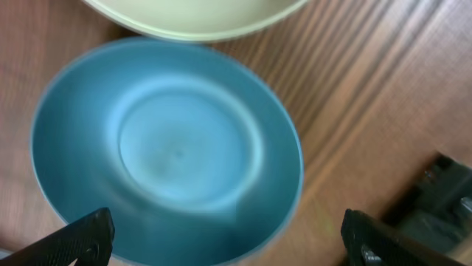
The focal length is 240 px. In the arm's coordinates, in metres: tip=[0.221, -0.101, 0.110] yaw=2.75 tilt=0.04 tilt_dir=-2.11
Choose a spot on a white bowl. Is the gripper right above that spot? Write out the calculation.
White bowl: pixel (192, 21)
Going straight down, the gripper lands at: (233, 121)
Offset right in the picture: about -0.029 m
Offset up in the picture: about 0.077 m
Picture right, in the arm's axes = (cos(yaw), sin(yaw)) = (cos(2.75), sin(2.75)) = (-0.924, 0.382)
Picture up, in the arm's axes = (-sin(yaw), cos(yaw)) = (-0.382, -0.924)
Move = offset right * picture right + offset up * picture up = -0.029 * (-0.924, 0.382) + 0.077 * (-0.382, -0.924) = (-0.003, -0.082) m
Goal = tip + move = (0.221, -0.101) + (-0.003, -0.082) = (0.218, -0.183) m
Distance to move = sqrt((-0.003)^2 + (-0.082)^2) = 0.082 m
Lined up (within 0.02 m)? 0.082 >= 0.02, so no
